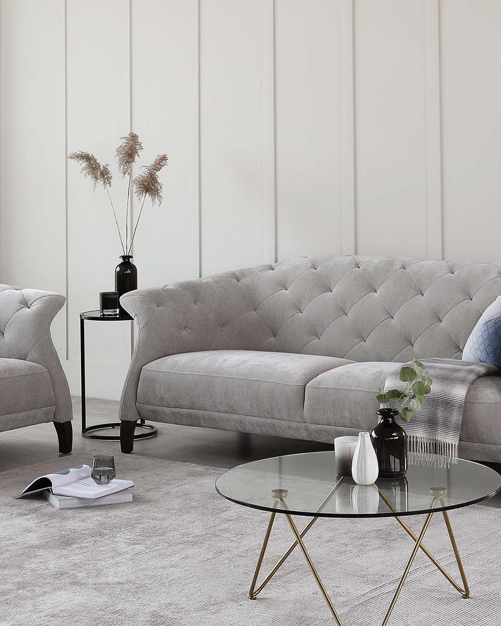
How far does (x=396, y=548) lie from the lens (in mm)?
4125

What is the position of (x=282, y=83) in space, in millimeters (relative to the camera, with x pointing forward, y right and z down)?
(6381, 173, -1244)

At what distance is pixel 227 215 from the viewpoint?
660 centimetres

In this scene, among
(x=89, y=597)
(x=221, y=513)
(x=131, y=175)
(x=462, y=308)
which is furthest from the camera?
(x=131, y=175)

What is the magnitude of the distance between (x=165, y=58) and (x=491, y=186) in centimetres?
206

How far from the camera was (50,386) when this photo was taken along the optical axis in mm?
5614

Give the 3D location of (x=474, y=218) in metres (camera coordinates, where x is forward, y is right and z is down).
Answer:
(5.90, 1.10, -0.47)

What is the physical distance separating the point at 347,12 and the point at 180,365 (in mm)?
2066

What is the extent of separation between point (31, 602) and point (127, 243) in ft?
11.6

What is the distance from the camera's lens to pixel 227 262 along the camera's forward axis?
6.62m

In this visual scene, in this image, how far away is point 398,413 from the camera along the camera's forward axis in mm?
3857

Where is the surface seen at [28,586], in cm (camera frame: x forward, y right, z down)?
(376, -70, 85)

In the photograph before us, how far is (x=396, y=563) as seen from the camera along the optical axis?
395cm

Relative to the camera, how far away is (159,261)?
6.84m

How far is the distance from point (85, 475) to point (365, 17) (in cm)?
283

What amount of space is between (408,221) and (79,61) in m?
2.32

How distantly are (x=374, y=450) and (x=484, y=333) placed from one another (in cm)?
170

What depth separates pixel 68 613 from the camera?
3.53 meters

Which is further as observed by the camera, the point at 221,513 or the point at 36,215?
the point at 36,215

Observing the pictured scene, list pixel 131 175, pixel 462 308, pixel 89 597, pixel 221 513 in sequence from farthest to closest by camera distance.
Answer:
1. pixel 131 175
2. pixel 462 308
3. pixel 221 513
4. pixel 89 597

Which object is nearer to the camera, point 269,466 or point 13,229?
point 269,466

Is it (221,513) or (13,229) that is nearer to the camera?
(221,513)

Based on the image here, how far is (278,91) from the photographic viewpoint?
639 centimetres
